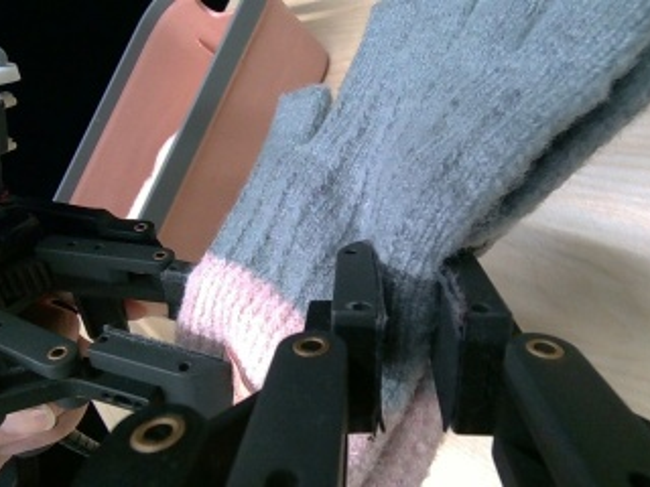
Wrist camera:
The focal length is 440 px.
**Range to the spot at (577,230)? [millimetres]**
190

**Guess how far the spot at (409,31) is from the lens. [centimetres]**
13.1

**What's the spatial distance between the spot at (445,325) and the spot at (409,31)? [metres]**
0.094

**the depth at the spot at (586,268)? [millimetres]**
183

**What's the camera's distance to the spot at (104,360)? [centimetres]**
12.9

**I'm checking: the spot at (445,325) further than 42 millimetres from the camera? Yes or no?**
yes

